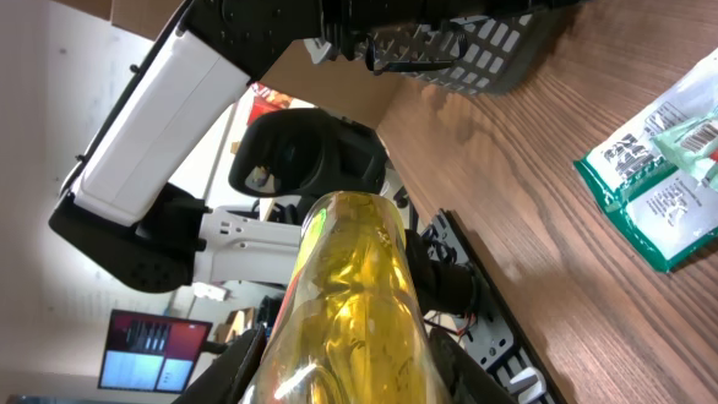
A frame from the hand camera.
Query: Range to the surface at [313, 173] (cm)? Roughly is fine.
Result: 167cm, roughly.
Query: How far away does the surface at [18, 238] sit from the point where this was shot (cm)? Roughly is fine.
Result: About 282cm.
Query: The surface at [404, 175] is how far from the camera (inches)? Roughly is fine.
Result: The depth is 31in.
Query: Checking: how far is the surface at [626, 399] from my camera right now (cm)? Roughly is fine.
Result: Close to 35cm.
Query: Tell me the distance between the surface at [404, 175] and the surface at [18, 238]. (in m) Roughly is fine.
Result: Best guess: 3.32m.
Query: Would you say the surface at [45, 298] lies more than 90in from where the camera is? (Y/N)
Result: Y.
